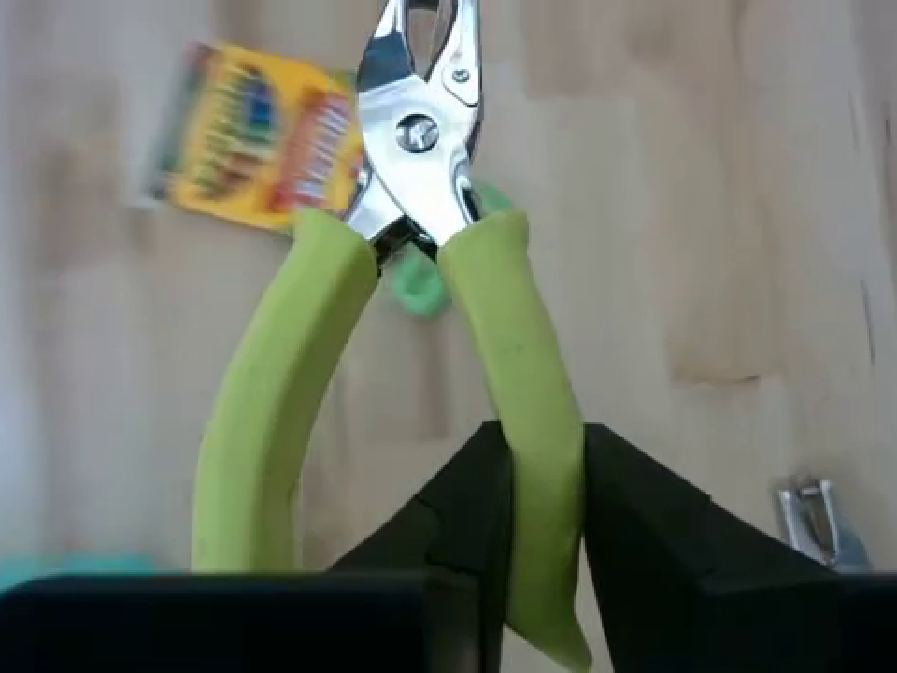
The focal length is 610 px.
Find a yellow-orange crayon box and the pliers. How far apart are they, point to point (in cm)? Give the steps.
Yellow-orange crayon box: at (260, 148), depth ≈ 24.5 cm
Pliers: at (413, 206), depth ≈ 10.6 cm
Gap in the image plane ≈ 9.6 cm
Depth gap = 24.5 − 10.6 = 13.9 cm
Total distance = √(gap in the image plane² + depth gap²) = √(9.6² + 13.9²) = 16.9 cm
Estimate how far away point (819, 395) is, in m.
0.23
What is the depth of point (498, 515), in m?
0.07
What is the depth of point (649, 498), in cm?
7.6
